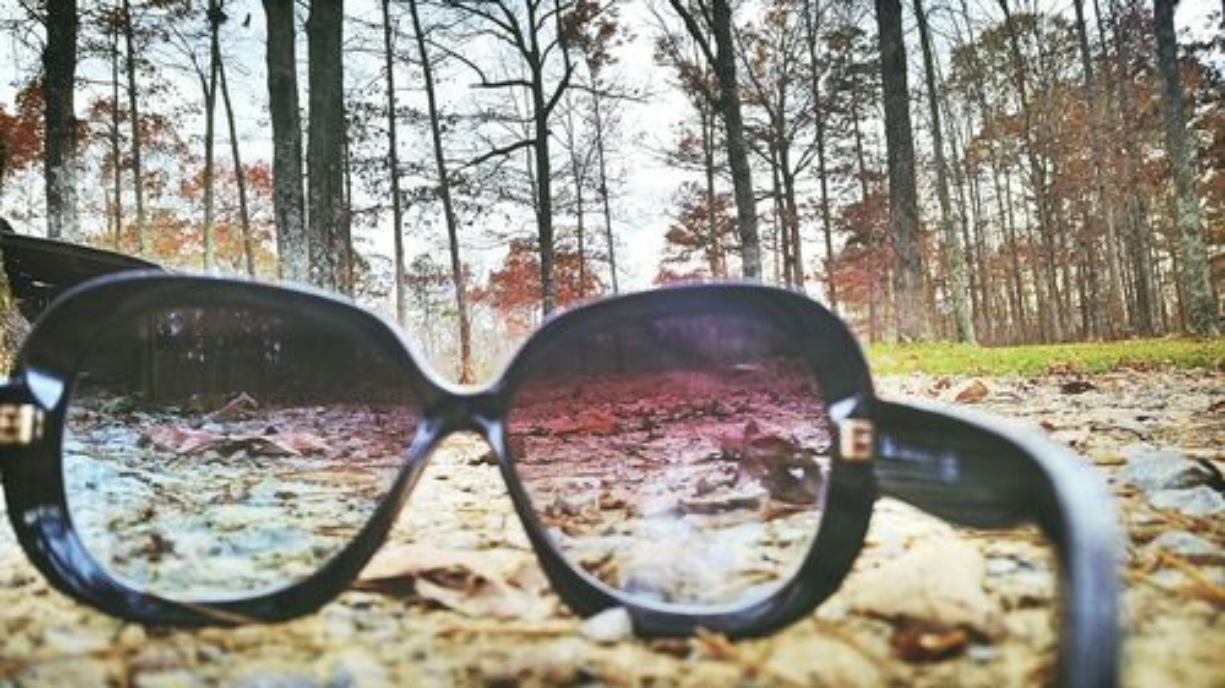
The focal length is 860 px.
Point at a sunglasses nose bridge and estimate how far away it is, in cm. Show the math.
Location: (466, 412)
Edge pixels: (429, 415), (501, 410)
Span in the image = sqrt((501 - 429)^2 + (415 - 410)^2) = 72 px
True span: about 1.0 cm
Depth = focal length * true span / span in the image = 860 * 1.0 / 72 = 11.9 cm
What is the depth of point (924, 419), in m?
0.10
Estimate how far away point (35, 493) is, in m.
0.12
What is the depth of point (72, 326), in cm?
11.7
